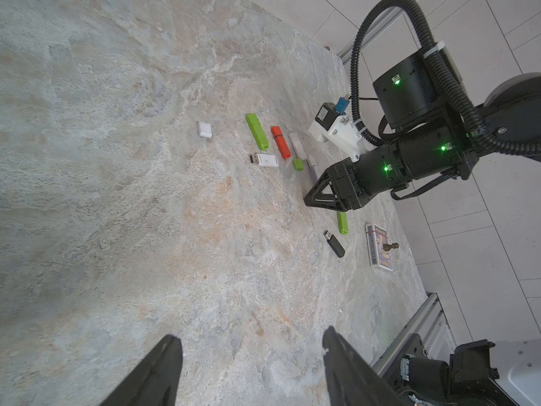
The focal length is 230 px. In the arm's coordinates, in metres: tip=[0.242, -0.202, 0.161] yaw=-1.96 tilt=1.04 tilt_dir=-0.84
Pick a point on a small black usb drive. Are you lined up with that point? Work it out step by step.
Small black usb drive: pixel (335, 245)
Where the gripper would land if lowered straight down: (155, 331)
Error right in the picture: about 0.283 m
Error up in the picture: about 0.122 m
Picture right, in the arm's axes = (cos(yaw), sin(yaw)) = (cos(-1.96), sin(-1.96)) = (-0.379, -0.925)
Picture up, in the arm's axes = (-sin(yaw), cos(yaw)) = (0.925, -0.379)
Move = error right * picture right + error up * picture up = 0.283 * (-0.379, -0.925) + 0.122 * (0.925, -0.379) = (0.006, -0.308) m
Target = tip + move = (0.242, -0.202) + (0.006, -0.308) = (0.248, -0.510) m
Distance to move = sqrt(0.006^2 + (-0.308)^2) = 0.308 m
Lined up (within 0.02 m)? 0.308 >= 0.02, so no
